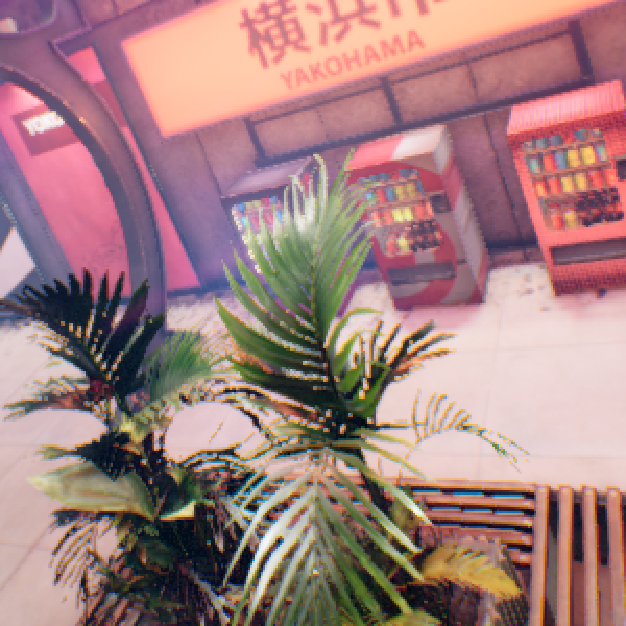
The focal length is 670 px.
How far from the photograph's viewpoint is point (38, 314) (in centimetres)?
403

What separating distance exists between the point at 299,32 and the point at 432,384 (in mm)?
4463

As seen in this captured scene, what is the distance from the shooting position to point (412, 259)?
8.56 meters

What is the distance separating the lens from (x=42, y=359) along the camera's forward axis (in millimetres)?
11582

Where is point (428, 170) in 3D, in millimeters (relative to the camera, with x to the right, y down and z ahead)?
(1307, -1691, 7788)

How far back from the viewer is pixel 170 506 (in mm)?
4403

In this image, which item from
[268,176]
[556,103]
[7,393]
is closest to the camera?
[556,103]

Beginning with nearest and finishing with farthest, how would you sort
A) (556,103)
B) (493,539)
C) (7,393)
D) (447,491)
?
(493,539)
(447,491)
(556,103)
(7,393)

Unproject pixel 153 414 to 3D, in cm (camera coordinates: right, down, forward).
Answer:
(-95, 56, 402)

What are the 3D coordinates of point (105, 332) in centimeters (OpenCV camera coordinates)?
(-141, 12, 448)

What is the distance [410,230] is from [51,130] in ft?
20.2

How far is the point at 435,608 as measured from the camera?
450 cm

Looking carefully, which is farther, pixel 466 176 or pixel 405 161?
pixel 466 176

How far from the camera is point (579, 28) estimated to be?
24.1 ft

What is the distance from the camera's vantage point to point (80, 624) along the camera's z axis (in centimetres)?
558

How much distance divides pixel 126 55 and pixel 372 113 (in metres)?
3.65

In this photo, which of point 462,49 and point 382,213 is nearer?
point 462,49

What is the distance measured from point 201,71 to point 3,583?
6504 mm

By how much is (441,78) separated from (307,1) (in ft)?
6.24

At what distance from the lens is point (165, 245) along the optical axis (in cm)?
1096

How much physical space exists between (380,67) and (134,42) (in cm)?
355

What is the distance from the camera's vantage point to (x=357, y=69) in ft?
26.5

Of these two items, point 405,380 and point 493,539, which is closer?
point 493,539
